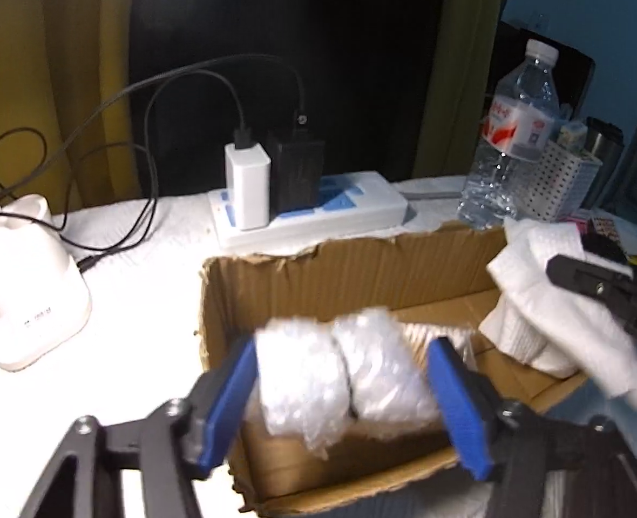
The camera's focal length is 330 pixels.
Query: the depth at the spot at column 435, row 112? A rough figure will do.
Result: 0.83 meters
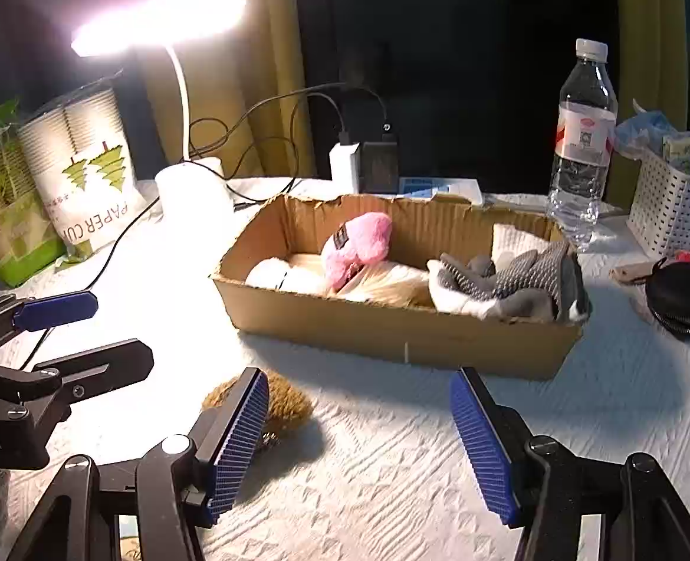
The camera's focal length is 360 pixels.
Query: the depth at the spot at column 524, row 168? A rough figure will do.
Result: 0.82 meters
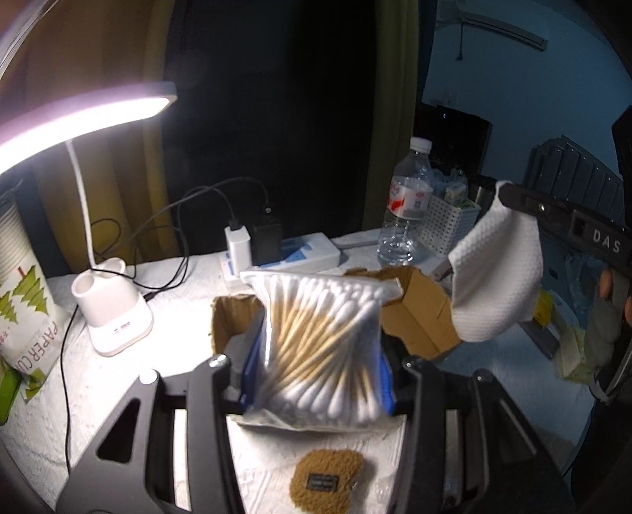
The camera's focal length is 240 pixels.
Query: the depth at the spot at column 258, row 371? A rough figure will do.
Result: 0.08 meters
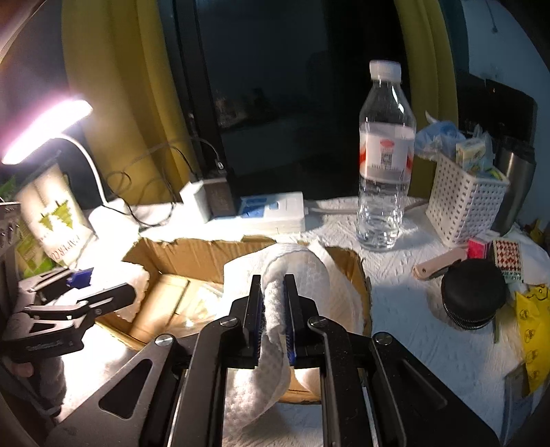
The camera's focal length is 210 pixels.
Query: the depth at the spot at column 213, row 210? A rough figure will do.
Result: 0.31 meters
